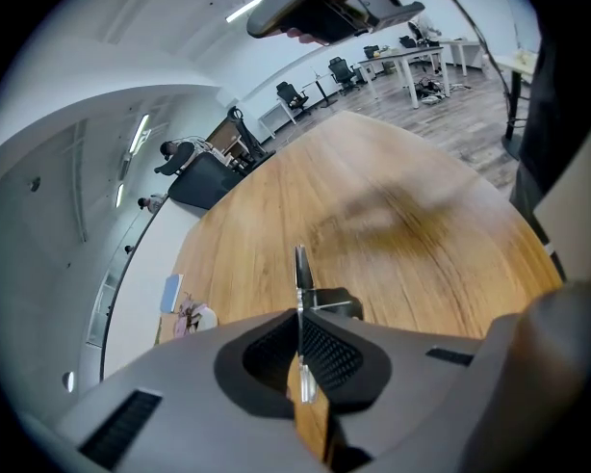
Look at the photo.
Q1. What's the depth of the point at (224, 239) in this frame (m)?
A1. 0.39 m

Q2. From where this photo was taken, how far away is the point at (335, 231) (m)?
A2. 0.20 m

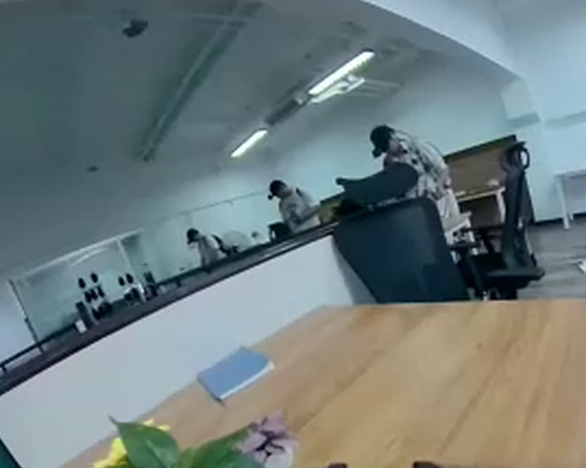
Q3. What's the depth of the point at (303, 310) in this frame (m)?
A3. 1.08 m

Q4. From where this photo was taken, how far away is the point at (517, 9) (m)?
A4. 3.43 m

